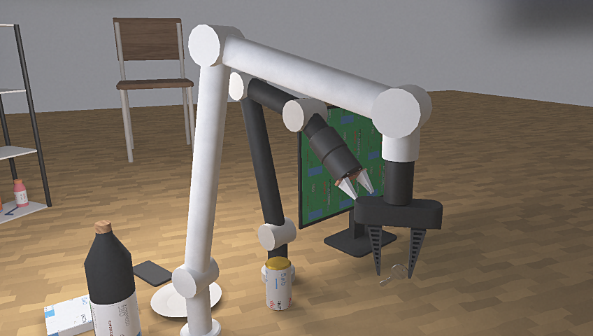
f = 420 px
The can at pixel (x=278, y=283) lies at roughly 103.3 cm from the camera.
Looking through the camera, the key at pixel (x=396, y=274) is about 67.0 cm away.
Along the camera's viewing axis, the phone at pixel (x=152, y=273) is 123.2 cm out.
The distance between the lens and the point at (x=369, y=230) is 64.7 cm.
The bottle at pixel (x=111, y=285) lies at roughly 82.0 cm from the camera.
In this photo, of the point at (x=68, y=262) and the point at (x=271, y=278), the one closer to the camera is the point at (x=271, y=278).
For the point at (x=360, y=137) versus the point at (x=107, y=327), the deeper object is the point at (x=360, y=137).
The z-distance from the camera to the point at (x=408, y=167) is 60.4 cm.
